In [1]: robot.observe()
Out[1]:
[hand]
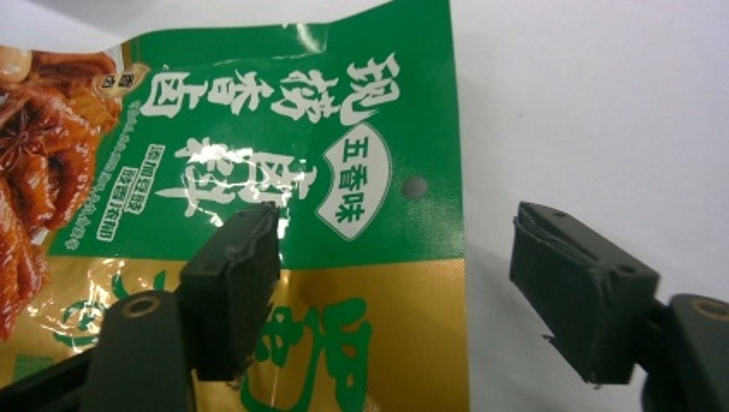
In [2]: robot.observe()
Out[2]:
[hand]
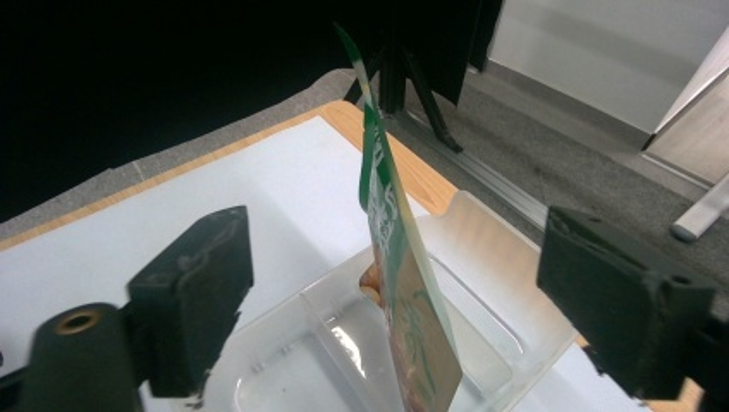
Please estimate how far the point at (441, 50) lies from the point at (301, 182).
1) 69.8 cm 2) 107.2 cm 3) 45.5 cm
2) 107.2 cm
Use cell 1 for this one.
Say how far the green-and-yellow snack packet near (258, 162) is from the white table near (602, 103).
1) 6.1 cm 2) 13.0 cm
2) 13.0 cm
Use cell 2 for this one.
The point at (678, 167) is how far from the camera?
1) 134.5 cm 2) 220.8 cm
1) 134.5 cm
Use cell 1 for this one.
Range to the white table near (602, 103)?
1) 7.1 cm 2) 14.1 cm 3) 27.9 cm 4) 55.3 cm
2) 14.1 cm
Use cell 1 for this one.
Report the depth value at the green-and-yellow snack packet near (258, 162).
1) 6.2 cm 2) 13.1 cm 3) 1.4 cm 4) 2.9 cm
2) 13.1 cm
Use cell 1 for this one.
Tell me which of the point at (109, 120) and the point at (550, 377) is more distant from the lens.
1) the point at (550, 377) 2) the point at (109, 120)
2) the point at (109, 120)
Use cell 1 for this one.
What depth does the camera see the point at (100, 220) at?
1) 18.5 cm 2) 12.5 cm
2) 12.5 cm
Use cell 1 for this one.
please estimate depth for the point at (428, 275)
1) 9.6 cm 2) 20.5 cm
1) 9.6 cm
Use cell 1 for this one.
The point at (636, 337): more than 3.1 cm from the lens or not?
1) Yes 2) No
1) Yes
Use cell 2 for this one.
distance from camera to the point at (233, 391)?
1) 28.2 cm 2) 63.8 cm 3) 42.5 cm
1) 28.2 cm
